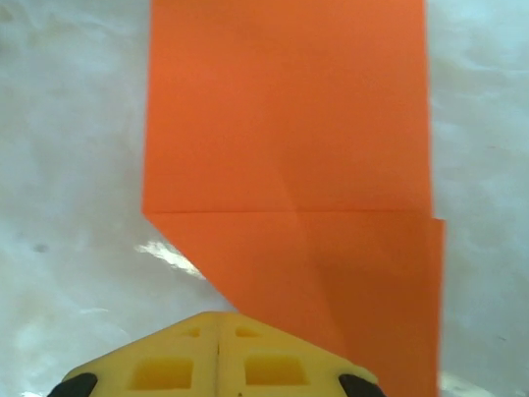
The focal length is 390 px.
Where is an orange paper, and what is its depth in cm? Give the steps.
Position in the image: (287, 179)
Edges: (144, 181), (429, 181)
Apparent size = 429 − 144 = 285 px
Real size ≈ 10.8 cm
Depth = focal length × real size ÷ apparent size = 390 × 10.8 ÷ 285 = 14.8 cm
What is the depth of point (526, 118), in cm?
15.1
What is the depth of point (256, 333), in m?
0.078
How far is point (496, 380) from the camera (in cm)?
12.8
